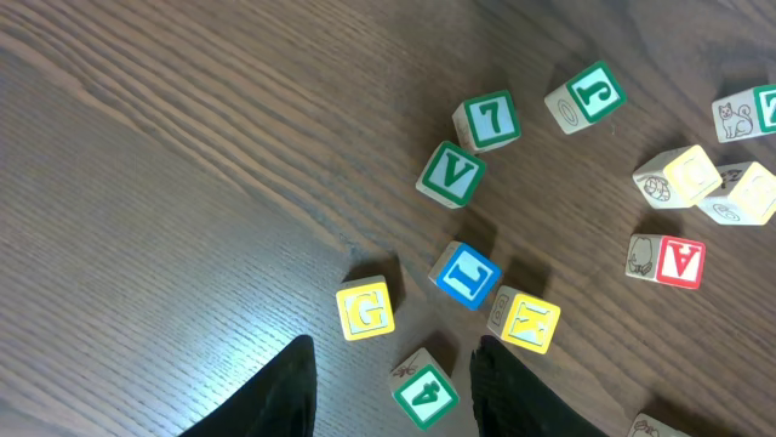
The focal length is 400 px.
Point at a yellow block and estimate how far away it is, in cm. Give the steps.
Location: (535, 315)
Edges: (523, 346), (539, 299)
Span in the image = √((539 − 523)² + (346 − 299)²) = 50 px
True span ≈ 3.0 cm
Depth = focal length × true span ÷ span in the image = 400 × 3.0 ÷ 50 = 24.0 cm
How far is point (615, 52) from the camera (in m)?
0.272
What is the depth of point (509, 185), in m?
0.267
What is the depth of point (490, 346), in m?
0.085
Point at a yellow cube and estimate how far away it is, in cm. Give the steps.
Location: (361, 295)
Edges: (358, 281), (371, 336)
Span in the image = √((371 − 358)² + (336 − 281)²) = 57 px
True span ≈ 3.3 cm
Depth = focal length × true span ÷ span in the image = 400 × 3.3 ÷ 57 = 23.2 cm
